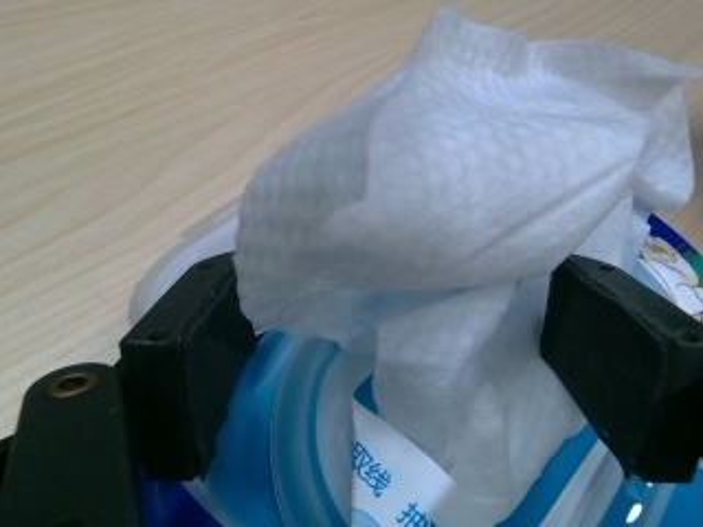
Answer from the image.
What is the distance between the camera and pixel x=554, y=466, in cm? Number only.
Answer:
9.1
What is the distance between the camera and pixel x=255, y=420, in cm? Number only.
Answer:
9.0
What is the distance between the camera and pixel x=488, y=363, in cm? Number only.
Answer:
8.8
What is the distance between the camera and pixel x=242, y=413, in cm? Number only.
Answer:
9.0
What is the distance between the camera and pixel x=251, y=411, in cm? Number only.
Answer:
9.0
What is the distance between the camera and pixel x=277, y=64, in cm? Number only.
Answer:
27.0
